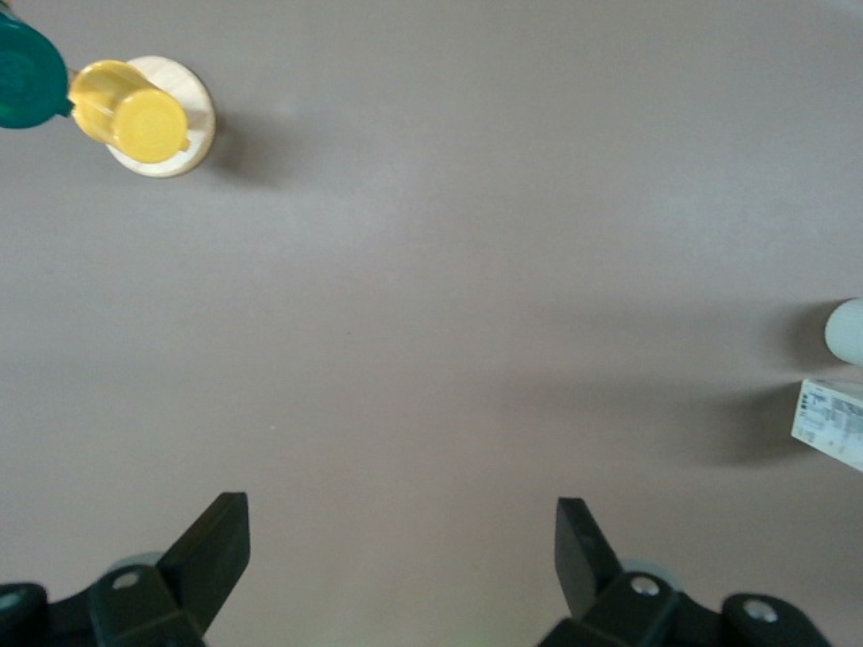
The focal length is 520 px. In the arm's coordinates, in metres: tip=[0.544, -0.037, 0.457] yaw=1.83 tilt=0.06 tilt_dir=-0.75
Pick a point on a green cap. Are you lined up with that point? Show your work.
Green cap: pixel (34, 77)
Where the gripper would land: (446, 335)
Gap right in the picture ≈ -0.255 m
Gap up in the picture ≈ 0.207 m
Picture right, in the arm's axes = (cos(yaw), sin(yaw)) = (cos(1.83), sin(1.83)) = (-0.256, 0.967)
Picture up, in the arm's axes = (-sin(yaw), cos(yaw)) = (-0.967, -0.256)
Move = gap right · picture right + gap up · picture up = -0.255 · (-0.256, 0.967) + 0.207 · (-0.967, -0.256) = (-0.135, -0.300) m
New position = tip + move = (0.544, -0.037) + (-0.135, -0.300) = (0.409, -0.337) m
Distance to move = √((-0.135)² + (-0.300)²) = 0.329 m
Lined up (within 0.02 m)? 0.329 ≥ 0.02, so no
